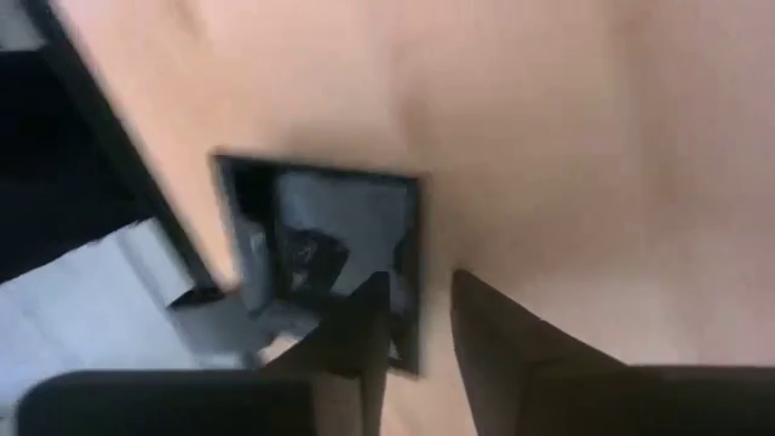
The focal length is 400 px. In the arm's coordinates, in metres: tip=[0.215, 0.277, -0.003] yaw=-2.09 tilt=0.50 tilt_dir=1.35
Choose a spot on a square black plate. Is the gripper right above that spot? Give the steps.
Square black plate: pixel (327, 242)
Where the gripper would land: (421, 287)
Offset right in the image ≈ -0.023 m
Offset up in the image ≈ 0.014 m
Image right, in the arm's axes = (cos(yaw), sin(yaw)) = (cos(-2.09), sin(-2.09)) = (-0.496, -0.868)
Image up, in the arm's axes = (-sin(yaw), cos(yaw)) = (0.868, -0.496)
Move = offset right * image right + offset up * image up = -0.023 * (-0.496, -0.868) + 0.014 * (0.868, -0.496) = (0.024, 0.013) m
Goal = tip + move = (0.215, 0.277) + (0.024, 0.013) = (0.239, 0.290) m
Distance to move = sqrt(0.024^2 + 0.013^2) = 0.027 m
Lined up (within 0.02 m)? 0.027 >= 0.02, so no
